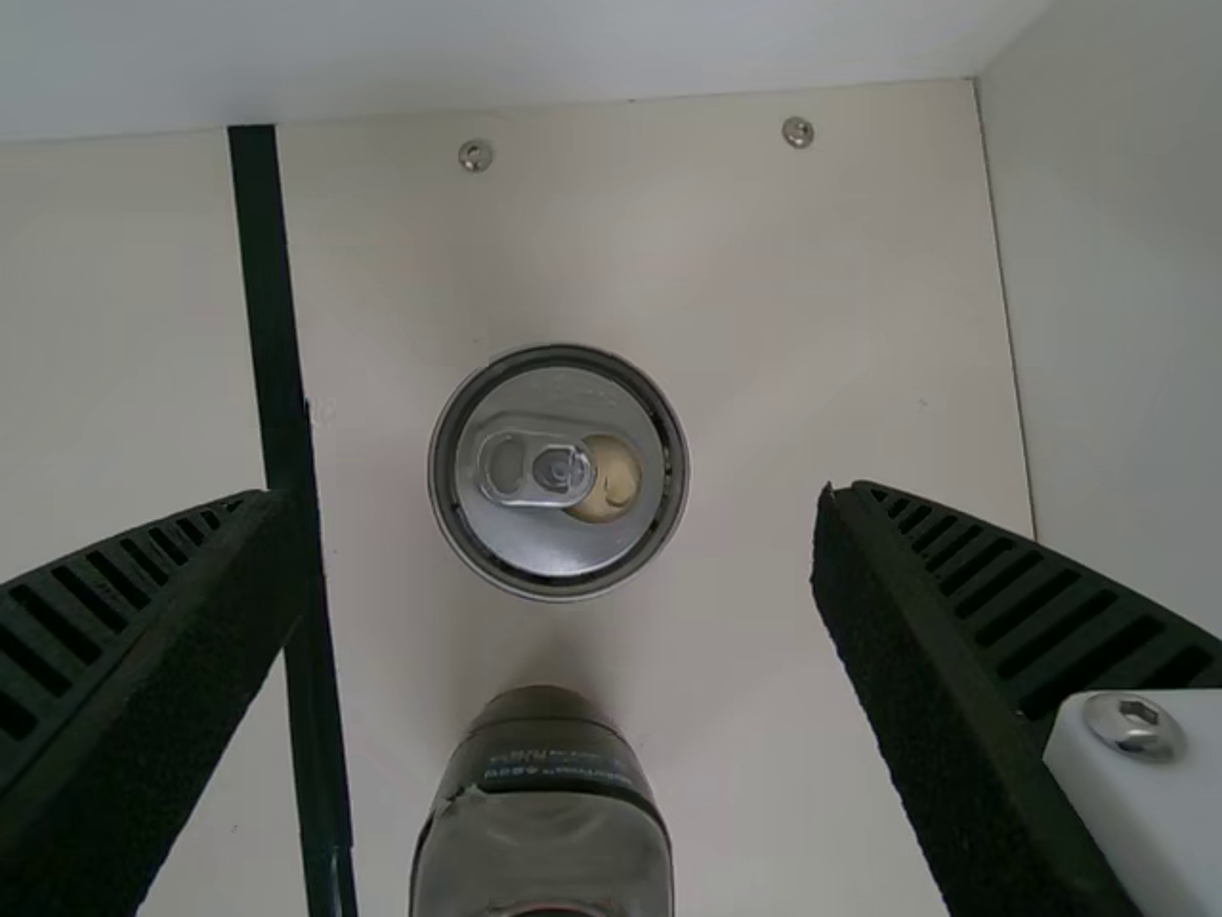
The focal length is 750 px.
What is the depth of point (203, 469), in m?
0.296
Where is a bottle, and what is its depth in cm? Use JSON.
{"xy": [545, 851], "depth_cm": 16.6}
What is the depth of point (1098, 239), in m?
0.278
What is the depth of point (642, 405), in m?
0.160
